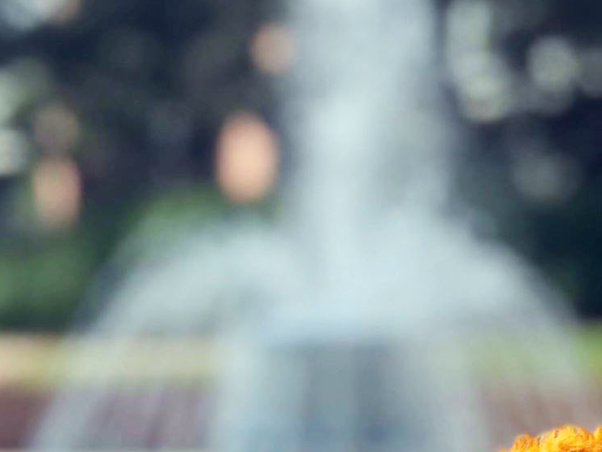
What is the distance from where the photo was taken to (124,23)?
78.8 ft

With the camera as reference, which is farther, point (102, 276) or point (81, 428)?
point (102, 276)

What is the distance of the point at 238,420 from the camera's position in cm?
764

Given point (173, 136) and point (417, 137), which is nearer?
point (417, 137)

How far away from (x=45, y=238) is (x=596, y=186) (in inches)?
322

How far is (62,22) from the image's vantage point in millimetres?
24524

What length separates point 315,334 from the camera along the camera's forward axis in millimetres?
7533

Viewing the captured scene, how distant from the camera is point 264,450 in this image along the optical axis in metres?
7.39

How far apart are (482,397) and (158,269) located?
11216 mm

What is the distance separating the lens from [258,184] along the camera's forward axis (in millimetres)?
24888

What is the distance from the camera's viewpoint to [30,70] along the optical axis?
24.8 m

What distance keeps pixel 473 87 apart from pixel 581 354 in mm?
8220

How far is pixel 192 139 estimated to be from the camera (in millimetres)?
25722

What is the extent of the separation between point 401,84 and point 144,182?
6.31 m

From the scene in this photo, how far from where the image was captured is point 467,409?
33.4 ft

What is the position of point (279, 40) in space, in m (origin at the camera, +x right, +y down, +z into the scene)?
(-0.30, -2.60, 22.46)

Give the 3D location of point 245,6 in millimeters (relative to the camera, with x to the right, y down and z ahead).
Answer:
(-752, -2970, 21735)

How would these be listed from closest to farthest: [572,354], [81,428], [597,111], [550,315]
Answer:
[81,428]
[572,354]
[550,315]
[597,111]

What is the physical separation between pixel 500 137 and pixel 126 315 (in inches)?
333

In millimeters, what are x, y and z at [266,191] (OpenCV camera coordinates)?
(-497, -500, 23164)

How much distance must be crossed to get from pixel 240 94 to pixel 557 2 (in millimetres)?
4613

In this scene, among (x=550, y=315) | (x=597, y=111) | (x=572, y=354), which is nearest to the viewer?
(x=572, y=354)

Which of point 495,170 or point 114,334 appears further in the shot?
point 495,170
